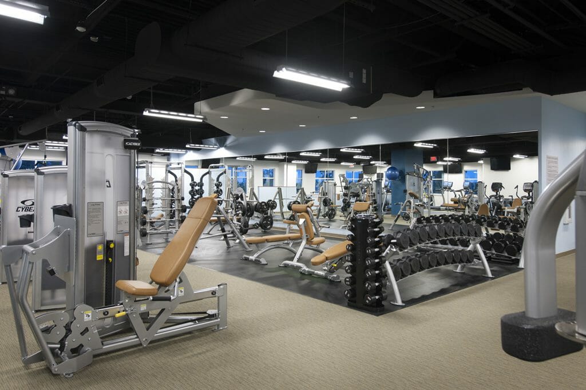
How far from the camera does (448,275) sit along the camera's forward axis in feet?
17.3

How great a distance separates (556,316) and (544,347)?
7 centimetres

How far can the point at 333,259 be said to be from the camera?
5020 millimetres

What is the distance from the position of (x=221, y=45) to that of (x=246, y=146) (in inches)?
303

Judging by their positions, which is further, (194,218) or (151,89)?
(151,89)

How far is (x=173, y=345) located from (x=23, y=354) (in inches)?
36.7

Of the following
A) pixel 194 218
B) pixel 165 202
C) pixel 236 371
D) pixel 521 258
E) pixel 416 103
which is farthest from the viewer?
pixel 165 202

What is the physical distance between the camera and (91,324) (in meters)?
2.66

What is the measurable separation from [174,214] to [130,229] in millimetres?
6402

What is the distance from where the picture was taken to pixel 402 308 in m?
3.86

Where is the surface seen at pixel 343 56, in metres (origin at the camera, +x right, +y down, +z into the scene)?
(0.71, -1.95, 5.76)

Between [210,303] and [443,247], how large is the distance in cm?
324

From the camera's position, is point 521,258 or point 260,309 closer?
point 260,309

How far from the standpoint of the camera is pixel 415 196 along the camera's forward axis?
26.5 feet

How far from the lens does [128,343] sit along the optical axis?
112 inches

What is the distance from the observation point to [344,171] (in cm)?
959

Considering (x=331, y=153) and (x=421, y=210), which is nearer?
(x=421, y=210)

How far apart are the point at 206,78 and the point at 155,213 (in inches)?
351

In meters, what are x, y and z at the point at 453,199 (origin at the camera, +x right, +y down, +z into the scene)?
(2.97, 0.09, 7.55)

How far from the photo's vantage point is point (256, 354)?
2836 millimetres

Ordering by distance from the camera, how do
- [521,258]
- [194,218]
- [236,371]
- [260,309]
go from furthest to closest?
[521,258] > [260,309] > [194,218] > [236,371]

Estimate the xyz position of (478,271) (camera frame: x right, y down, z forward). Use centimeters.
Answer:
(248, 103, 547)

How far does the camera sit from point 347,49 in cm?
624
